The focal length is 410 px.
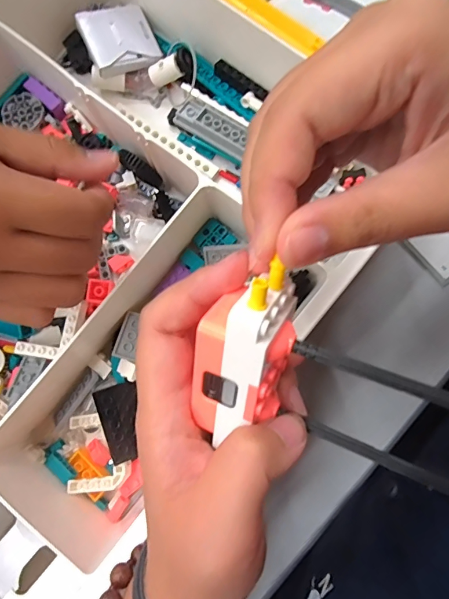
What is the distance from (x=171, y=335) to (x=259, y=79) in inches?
9.01

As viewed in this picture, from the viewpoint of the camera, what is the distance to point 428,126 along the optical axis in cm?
11.2

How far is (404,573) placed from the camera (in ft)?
0.606

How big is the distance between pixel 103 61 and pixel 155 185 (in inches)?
3.75

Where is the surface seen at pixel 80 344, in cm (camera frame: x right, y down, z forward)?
(-10.0, 3.1, 28.1)

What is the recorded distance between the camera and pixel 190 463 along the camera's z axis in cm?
13.6

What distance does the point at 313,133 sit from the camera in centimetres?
11.1

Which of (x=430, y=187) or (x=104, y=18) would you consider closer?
(x=430, y=187)

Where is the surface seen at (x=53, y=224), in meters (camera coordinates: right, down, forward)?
(-0.077, -0.034, 0.182)

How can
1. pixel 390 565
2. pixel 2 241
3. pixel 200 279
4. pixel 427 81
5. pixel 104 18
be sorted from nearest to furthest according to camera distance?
pixel 427 81 < pixel 200 279 < pixel 2 241 < pixel 390 565 < pixel 104 18

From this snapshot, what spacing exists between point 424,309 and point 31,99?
0.336m

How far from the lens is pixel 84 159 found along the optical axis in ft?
0.664

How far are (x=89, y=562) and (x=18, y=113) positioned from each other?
30.7cm

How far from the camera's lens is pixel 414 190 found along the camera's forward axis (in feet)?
0.371

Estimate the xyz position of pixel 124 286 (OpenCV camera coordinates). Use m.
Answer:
(-0.074, -0.010, 0.301)

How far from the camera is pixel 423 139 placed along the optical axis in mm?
115

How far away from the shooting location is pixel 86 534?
229mm

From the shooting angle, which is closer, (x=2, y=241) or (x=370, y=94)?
(x=370, y=94)

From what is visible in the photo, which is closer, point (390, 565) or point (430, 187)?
point (430, 187)

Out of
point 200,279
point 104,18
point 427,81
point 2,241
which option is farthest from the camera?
point 104,18

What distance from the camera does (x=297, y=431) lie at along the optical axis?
135mm

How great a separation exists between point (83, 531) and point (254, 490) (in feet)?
0.534

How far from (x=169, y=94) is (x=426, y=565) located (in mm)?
337
